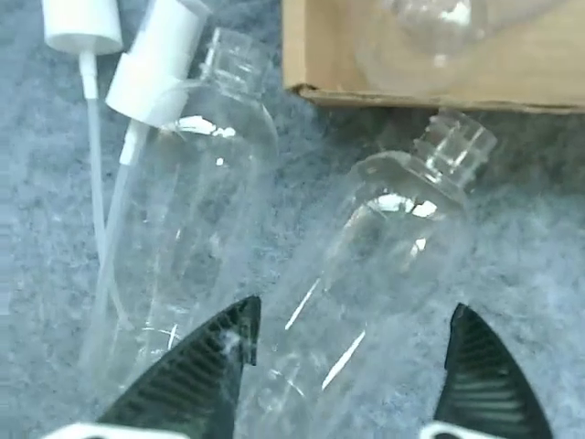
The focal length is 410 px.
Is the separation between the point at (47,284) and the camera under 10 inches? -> Yes
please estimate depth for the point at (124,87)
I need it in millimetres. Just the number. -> 123
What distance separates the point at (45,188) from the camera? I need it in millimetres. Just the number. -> 158
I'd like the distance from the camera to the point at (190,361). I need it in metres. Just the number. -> 0.093
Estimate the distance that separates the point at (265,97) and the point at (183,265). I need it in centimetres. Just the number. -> 6.8
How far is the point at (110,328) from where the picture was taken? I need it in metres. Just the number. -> 0.167
